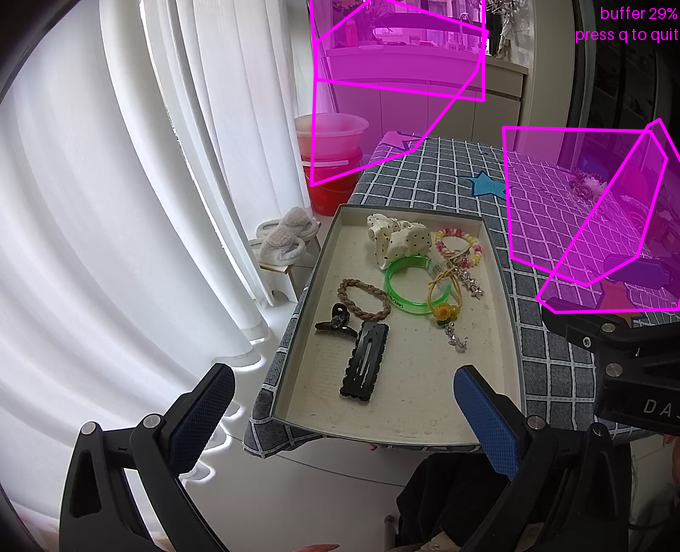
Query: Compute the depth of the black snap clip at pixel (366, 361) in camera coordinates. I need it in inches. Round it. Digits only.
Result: 9
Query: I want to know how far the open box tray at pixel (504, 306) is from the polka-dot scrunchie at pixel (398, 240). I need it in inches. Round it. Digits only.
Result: 5
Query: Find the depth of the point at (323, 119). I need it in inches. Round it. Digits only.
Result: 46
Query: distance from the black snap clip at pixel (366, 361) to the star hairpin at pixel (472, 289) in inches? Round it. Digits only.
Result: 6
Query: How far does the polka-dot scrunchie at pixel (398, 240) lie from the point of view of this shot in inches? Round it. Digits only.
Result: 11
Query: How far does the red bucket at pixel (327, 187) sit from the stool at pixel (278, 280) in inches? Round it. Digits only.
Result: 21
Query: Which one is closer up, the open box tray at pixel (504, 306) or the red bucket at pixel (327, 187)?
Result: open box tray
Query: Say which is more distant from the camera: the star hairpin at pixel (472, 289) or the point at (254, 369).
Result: point at (254, 369)
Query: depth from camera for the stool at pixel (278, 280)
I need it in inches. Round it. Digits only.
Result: 36
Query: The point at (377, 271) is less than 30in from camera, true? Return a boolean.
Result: true
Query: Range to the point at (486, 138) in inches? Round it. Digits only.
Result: 49
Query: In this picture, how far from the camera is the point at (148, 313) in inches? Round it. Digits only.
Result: 17
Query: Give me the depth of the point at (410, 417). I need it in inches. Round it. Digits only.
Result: 8
